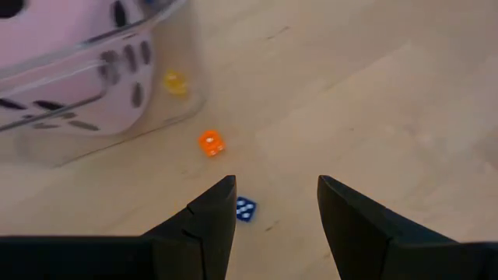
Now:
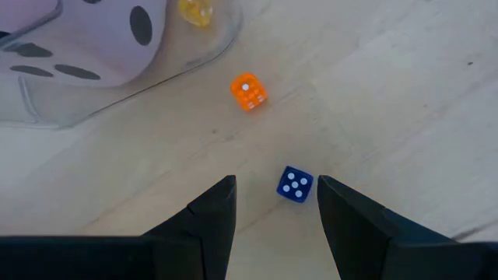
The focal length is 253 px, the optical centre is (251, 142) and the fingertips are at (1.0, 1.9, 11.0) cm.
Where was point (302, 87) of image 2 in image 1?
[249, 141]
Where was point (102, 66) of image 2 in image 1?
[106, 121]
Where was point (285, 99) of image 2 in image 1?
[238, 149]
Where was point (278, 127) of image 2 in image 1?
[233, 169]
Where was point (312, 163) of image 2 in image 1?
[256, 193]
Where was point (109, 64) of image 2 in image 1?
[110, 121]
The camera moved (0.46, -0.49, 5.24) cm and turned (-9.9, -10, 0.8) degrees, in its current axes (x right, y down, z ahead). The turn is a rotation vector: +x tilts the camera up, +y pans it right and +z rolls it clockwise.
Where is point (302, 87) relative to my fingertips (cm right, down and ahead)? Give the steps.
In image 1: (249, 141)
Lens distortion: small
With the camera's turn undone = (249, 141) rotated by (9.9, 10, -0.8) degrees = (294, 96)
Shift in y = 96 - 87 = 9 px, too small to triangulate
Depth ≈ 13.2 cm
Right of the camera = (x - centre x) · depth / focal length = (302 - 251) · 13.2 / 253 = 2.7 cm
Down from the camera = (y - centre y) · depth / focal length = (87 - 142) · 13.2 / 253 = -2.9 cm
From the fingertips = (right, down, depth) - fingertips = (2.7, -2.9, 13.2) - (1.0, 1.9, 11.0) = (1.7, -4.8, 2.2) cm
Between the fingers? no
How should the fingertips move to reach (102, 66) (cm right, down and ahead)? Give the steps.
In image 1: (106, 121)
Lens distortion: small
With the camera's turn undone = (106, 121) rotated by (9.9, 10, -0.8) degrees = (156, 81)
Shift in x = 156 - 102 = 54 px
Pixels from centre = 156 - 251 = -95 px
Depth = (focal length · move right - pixels from centre · move ahead) / shift = (253 · 0.46 - (-95) · 5.24) / 54 = (116.38 - (-497.8)) / 54 = 614.18 / 54 = 11.4 cm
Right of the camera = (x - centre x) · depth / focal length = (102 - 251) · 11.4 / 253 = -6.7 cm
Down from the camera = (y - centre y) · depth / focal length = (66 - 142) · 11.4 / 253 = -3.4 cm
From the fingertips = (right, down, depth) - fingertips = (-6.7, -3.4, 11.4) - (1.0, 1.9, 11.0) = (-7.7, -5.3, 0.4) cm
Between the fingers? no
